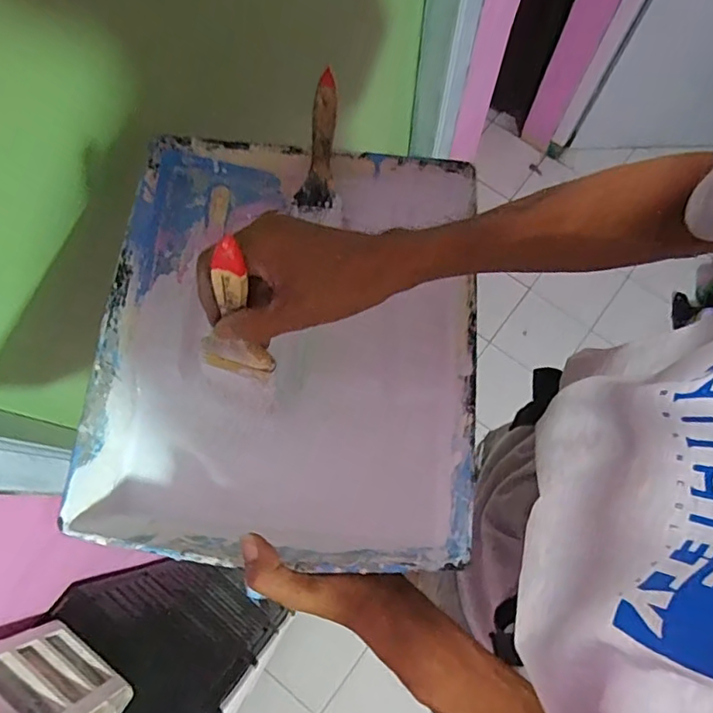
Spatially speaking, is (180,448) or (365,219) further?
(365,219)

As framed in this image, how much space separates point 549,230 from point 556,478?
0.17 metres

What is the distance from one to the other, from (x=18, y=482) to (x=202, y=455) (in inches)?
10.31

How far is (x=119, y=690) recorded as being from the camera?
78.6 centimetres

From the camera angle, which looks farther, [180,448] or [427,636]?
[180,448]

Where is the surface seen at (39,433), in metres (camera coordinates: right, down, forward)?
(-0.376, 0.091, 0.639)

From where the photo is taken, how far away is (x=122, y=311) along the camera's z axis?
43.9cm

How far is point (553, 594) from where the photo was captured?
334 mm

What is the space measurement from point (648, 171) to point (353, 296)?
0.713 feet

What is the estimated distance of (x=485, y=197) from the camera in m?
2.64

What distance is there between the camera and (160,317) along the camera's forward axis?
1.534 ft

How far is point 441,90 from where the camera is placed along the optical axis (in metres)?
1.07

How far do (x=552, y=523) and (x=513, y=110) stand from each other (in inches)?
104.69

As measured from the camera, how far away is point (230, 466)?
1.467ft

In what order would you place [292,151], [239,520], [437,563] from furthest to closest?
1. [292,151]
2. [239,520]
3. [437,563]

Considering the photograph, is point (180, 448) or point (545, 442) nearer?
point (545, 442)

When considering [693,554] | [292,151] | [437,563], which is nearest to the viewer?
[693,554]

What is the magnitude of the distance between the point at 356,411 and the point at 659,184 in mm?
274

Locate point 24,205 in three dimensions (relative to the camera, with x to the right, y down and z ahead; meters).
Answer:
(-0.489, -0.222, 0.794)

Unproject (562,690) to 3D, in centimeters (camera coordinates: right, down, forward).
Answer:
(12.1, 19.7, 31.8)

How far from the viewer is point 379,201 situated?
0.51 meters

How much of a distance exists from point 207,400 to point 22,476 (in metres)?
0.27

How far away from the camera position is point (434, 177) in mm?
491
